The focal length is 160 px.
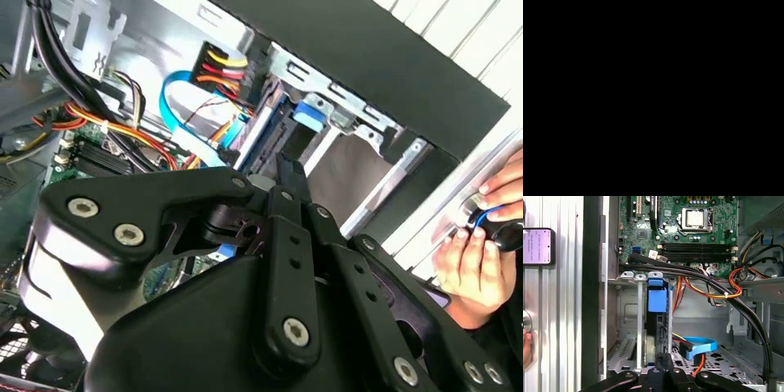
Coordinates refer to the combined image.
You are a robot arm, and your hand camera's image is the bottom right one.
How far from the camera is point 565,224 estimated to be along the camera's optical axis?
13.80 inches

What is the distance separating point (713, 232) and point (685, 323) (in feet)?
0.665

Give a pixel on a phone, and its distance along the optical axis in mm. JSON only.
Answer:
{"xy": [537, 246], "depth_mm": 340}

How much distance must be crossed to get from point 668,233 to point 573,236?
0.681 ft

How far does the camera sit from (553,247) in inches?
13.62

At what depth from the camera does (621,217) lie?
1.098 feet

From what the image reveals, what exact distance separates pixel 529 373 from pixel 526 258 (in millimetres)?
253

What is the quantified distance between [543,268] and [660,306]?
1.009 ft

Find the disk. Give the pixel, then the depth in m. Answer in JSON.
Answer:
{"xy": [655, 333], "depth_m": 0.198}

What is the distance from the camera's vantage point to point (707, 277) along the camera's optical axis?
272 millimetres

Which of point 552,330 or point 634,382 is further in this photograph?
point 552,330

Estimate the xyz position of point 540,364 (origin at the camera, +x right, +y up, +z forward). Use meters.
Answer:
(-0.252, -0.152, 0.355)

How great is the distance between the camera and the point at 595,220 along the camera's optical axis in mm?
178

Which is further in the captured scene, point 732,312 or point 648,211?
point 648,211

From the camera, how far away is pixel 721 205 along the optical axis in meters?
0.333

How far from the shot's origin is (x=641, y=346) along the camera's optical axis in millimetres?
201

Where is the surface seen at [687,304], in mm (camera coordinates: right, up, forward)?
(73, -18, 352)

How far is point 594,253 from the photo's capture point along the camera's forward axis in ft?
0.584

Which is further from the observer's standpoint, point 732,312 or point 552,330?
point 552,330
